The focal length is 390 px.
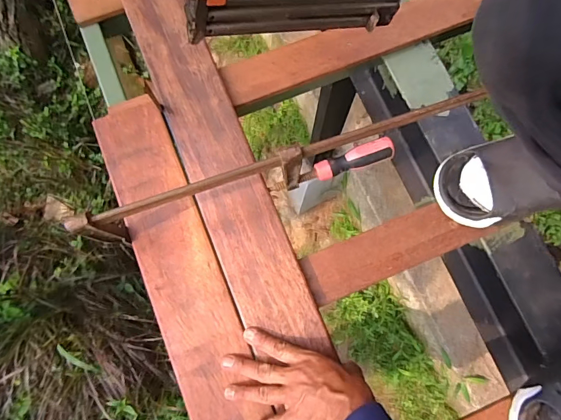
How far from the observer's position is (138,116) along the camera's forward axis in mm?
515

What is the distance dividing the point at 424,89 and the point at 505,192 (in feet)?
0.633

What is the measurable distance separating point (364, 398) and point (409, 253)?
7.82 inches

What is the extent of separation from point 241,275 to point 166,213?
120 millimetres

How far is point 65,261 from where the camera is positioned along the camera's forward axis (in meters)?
2.233

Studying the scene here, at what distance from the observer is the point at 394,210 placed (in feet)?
8.131

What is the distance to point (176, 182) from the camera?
19.41 inches

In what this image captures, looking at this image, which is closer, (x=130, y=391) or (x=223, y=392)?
(x=223, y=392)

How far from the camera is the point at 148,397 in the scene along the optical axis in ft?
7.227

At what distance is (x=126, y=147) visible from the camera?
0.501 meters

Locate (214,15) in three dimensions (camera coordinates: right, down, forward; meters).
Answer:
(-0.056, -0.165, 0.332)

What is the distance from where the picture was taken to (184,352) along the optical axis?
44.4 cm

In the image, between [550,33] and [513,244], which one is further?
[513,244]

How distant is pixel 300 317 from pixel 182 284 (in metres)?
0.145

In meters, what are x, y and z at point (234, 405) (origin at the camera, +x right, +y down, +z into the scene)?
(-0.051, 0.217, 0.431)

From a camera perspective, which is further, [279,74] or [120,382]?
[120,382]

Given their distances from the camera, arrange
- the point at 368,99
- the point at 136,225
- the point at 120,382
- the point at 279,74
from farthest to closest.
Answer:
1. the point at 120,382
2. the point at 368,99
3. the point at 279,74
4. the point at 136,225

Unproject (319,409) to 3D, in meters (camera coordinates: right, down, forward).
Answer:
(0.038, 0.191, 0.370)

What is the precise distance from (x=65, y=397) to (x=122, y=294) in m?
0.594

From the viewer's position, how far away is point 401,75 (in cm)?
57.0

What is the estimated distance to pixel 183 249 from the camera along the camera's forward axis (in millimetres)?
473

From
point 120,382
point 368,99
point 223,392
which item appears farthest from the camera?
point 120,382

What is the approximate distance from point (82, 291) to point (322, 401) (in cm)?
212.4
